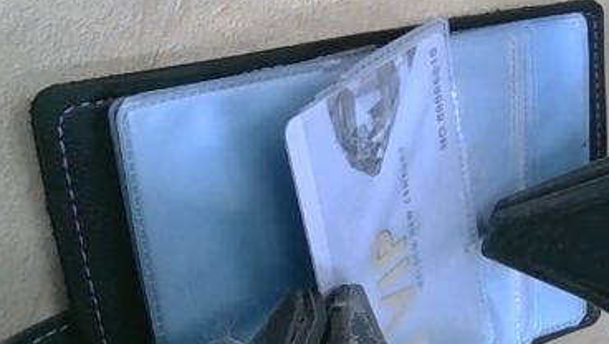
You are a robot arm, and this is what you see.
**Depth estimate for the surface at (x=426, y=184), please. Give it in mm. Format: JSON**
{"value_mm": 165}

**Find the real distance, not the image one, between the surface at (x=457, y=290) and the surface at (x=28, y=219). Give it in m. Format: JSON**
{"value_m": 0.103}

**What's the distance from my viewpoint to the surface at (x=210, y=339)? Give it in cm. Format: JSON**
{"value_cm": 14.3}

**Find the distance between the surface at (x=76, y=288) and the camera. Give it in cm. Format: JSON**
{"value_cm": 13.0}

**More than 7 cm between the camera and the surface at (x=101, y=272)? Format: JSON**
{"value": true}

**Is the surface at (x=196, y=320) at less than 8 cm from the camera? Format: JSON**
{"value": false}

